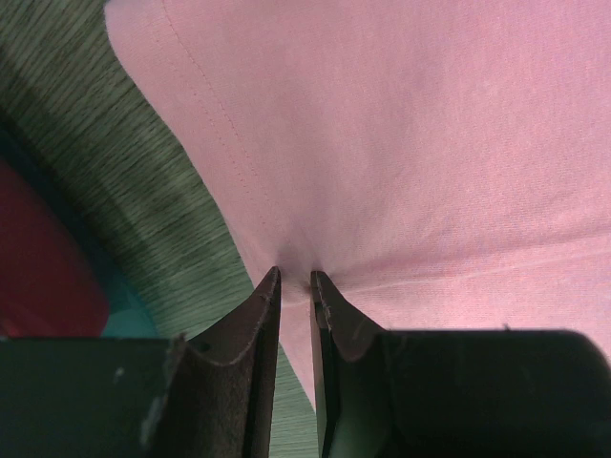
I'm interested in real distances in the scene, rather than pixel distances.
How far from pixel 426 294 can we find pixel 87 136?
0.516ft

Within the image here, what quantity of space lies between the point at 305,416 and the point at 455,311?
4.17 inches

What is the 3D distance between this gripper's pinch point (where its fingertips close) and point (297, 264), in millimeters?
9

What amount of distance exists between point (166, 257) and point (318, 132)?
0.098 m

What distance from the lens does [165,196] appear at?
16.2 centimetres

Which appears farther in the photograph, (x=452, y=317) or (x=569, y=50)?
(x=452, y=317)

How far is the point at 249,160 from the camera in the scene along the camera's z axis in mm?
142

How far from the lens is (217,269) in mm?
172

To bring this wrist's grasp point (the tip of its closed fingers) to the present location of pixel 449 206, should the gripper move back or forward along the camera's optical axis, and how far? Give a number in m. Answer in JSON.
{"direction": "back", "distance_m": 0.022}

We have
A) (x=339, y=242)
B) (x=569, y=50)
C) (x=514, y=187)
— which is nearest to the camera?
(x=569, y=50)

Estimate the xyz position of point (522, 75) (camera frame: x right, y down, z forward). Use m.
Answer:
(0.060, -0.043, 0.103)

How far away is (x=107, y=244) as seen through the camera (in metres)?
0.188

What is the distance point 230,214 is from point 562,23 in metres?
0.124

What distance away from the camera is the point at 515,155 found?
0.373 ft

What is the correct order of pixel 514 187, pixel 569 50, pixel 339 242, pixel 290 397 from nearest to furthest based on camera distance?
pixel 569 50, pixel 514 187, pixel 339 242, pixel 290 397

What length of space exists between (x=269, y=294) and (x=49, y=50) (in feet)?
0.438

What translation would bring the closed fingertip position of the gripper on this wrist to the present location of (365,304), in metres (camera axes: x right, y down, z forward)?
(0.028, 0.013, 0.008)

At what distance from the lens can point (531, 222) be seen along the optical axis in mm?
121

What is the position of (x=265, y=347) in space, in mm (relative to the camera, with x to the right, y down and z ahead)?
(-9, 26, 83)

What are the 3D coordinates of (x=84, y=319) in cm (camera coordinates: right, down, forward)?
(-9.3, 3.7, 15.5)

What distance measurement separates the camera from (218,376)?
4.4 cm

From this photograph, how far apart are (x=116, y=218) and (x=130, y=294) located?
0.038 meters

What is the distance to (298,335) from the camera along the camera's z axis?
0.175 metres

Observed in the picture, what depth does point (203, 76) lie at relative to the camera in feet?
0.432

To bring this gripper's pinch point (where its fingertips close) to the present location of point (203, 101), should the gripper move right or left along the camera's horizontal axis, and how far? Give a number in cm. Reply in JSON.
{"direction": "left", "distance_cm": 3.4}

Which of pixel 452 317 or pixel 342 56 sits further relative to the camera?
pixel 452 317
